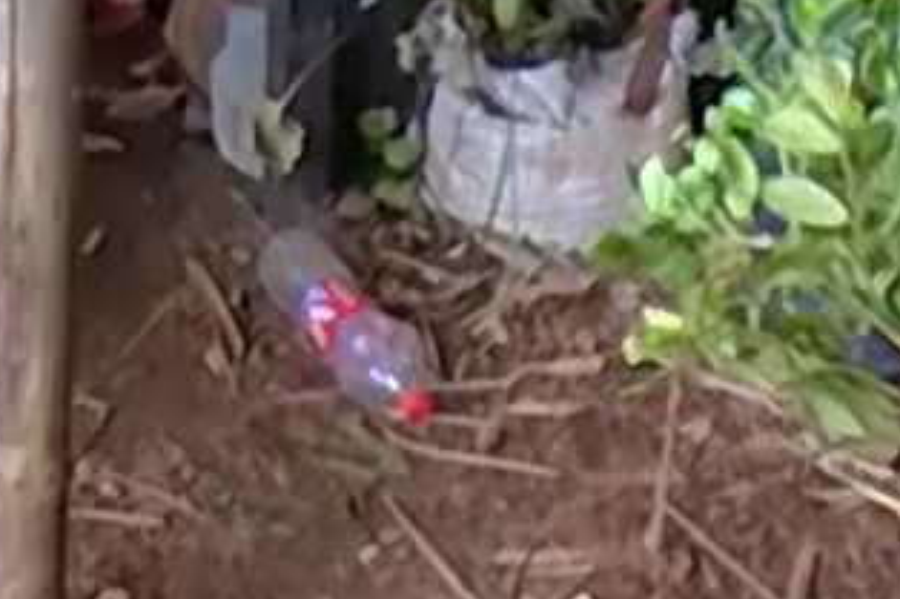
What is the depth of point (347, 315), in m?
1.795
